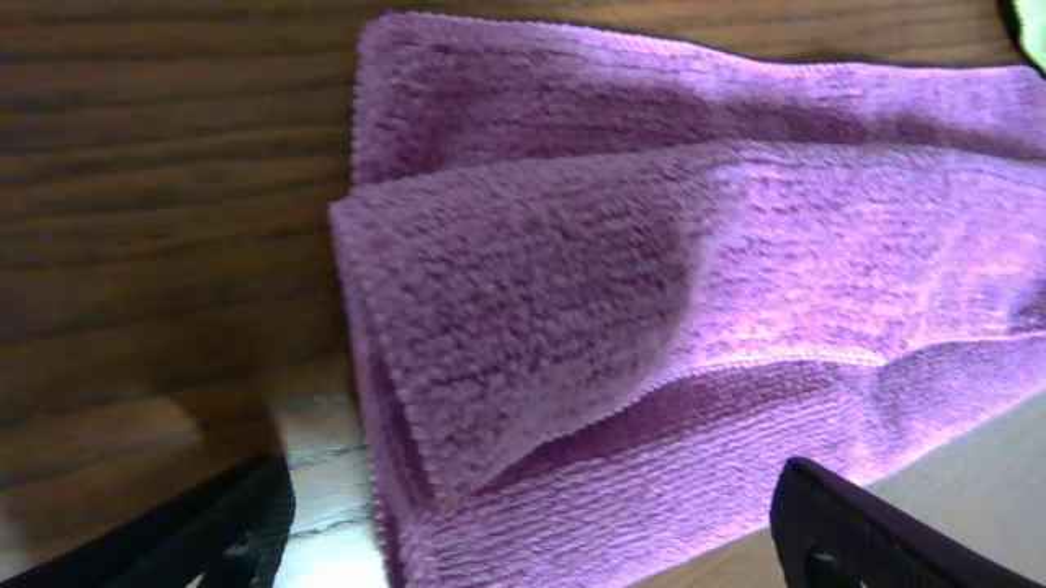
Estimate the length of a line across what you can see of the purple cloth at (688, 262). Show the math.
Real span ≈ 12.5 cm
Edges: (688, 44), (688, 557)
Apparent span = 557 - 44 = 513 px
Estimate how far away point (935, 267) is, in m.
0.150
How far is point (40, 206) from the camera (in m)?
0.085
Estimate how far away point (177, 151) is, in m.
0.092
